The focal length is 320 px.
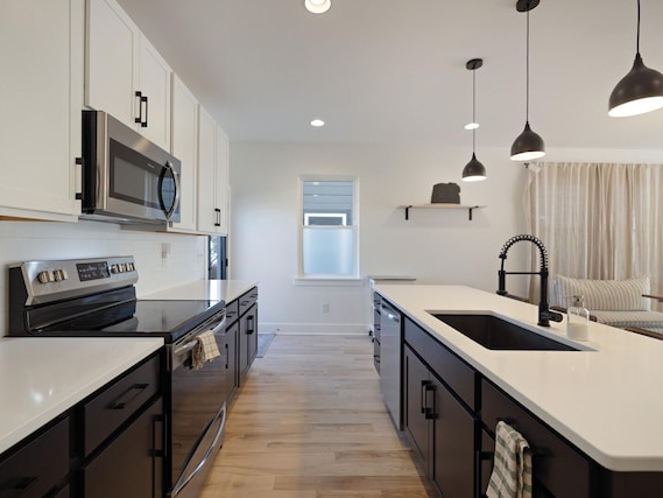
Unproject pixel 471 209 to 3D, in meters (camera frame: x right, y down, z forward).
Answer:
(1.96, -0.56, 4.60)

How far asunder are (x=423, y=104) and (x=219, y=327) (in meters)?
2.79

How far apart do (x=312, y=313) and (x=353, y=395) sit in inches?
76.0

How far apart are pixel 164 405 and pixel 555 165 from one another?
17.3 ft

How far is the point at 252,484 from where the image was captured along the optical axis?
1658 mm

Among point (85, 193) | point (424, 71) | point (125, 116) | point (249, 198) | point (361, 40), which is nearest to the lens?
point (85, 193)

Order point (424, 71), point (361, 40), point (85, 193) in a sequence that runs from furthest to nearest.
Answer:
point (424, 71), point (361, 40), point (85, 193)

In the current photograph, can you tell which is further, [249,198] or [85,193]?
[249,198]

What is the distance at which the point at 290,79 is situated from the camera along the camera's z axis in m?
2.69

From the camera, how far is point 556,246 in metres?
4.49

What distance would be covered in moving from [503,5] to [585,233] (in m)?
3.80

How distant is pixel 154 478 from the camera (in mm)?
1150

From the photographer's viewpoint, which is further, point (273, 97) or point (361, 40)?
point (273, 97)

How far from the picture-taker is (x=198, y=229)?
7.92 ft

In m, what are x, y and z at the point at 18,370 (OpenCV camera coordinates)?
(-0.87, 0.34, 0.87)

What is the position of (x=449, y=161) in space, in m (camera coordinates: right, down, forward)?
(1.64, -1.22, 4.55)

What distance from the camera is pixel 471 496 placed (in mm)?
1108

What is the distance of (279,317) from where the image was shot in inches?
175

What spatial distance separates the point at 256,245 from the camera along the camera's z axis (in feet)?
14.6

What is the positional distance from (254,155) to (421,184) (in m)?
2.35

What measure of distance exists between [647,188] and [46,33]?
636cm

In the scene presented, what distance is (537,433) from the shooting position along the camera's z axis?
789 millimetres

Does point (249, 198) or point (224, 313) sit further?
point (249, 198)
